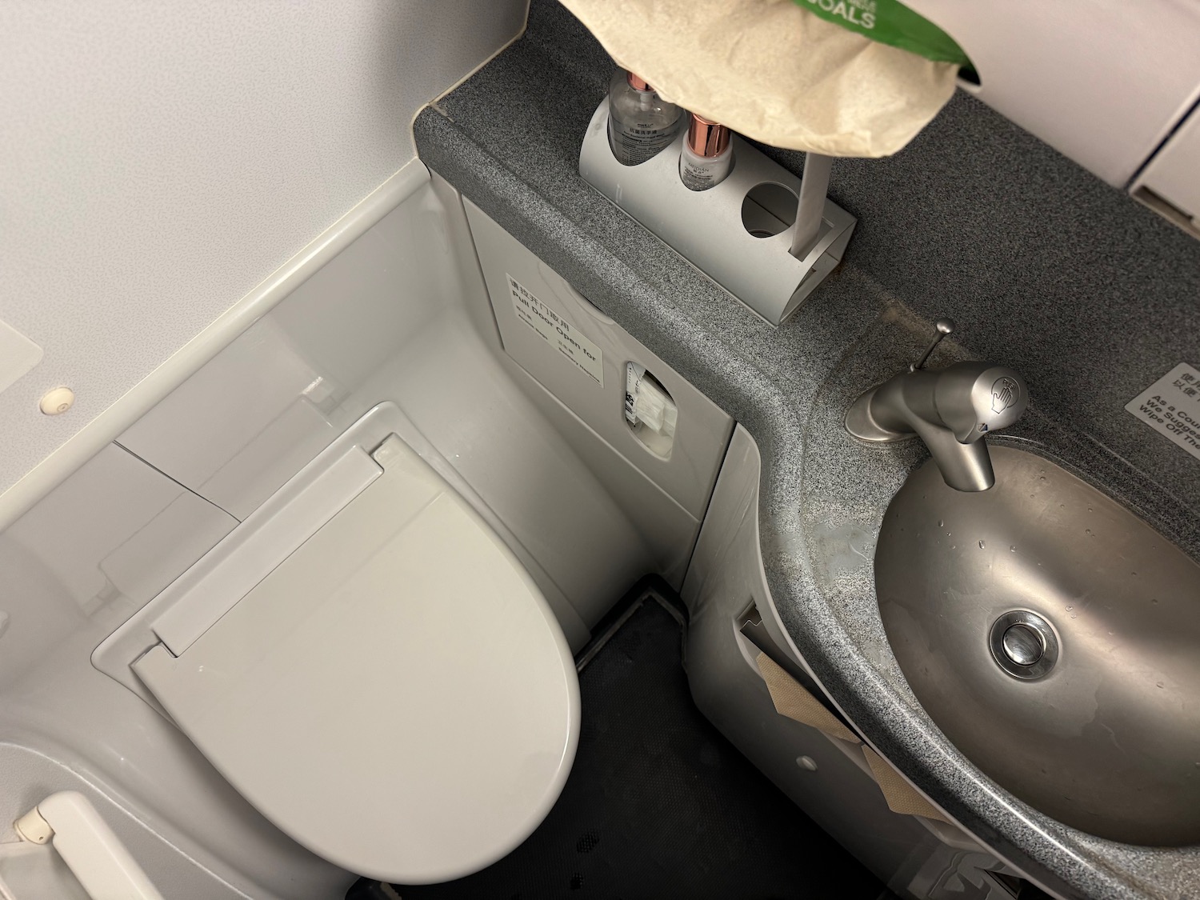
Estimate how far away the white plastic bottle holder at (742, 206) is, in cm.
71.5
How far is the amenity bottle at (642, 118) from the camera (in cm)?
71.6
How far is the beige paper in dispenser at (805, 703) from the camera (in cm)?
77.2
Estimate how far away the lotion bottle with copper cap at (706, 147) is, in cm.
68.6
